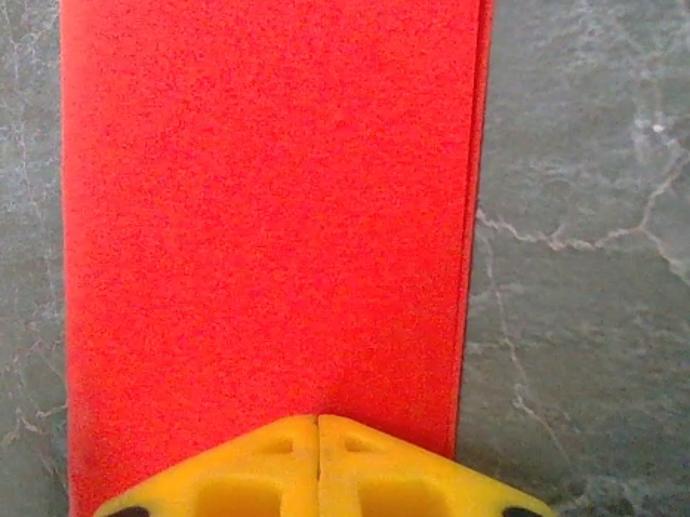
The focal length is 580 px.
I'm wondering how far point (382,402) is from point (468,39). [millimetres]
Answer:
53 millimetres or so.
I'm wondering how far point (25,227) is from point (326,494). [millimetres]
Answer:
119 millimetres or so.
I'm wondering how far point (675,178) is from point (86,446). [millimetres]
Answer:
134 millimetres or so.
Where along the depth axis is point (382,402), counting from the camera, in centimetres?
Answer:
Somewhere near 8.8 centimetres.
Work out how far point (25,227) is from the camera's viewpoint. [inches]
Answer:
Maybe 5.8 inches.
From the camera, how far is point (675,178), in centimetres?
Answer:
About 6.3 centimetres.
